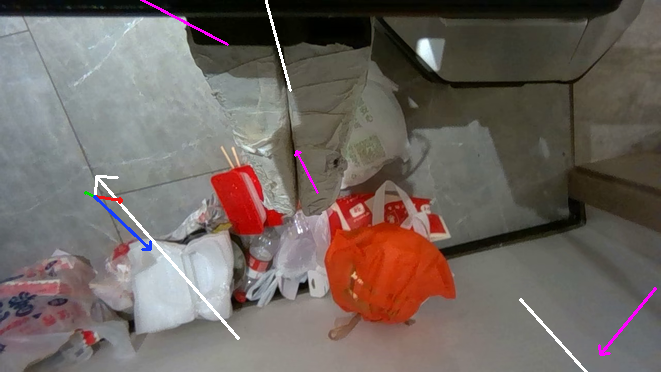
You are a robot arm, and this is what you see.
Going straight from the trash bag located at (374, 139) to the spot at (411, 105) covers 19.4 cm.
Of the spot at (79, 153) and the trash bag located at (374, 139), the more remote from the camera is the spot at (79, 153).
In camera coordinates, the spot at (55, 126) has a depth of 79.7 cm.
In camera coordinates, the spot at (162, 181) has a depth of 84.4 cm.
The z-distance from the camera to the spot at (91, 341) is 81.6 cm.
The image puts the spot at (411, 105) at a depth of 82.2 cm.
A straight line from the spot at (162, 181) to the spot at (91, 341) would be 43.0 cm long.
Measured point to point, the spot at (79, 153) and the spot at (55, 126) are 8.0 cm apart.
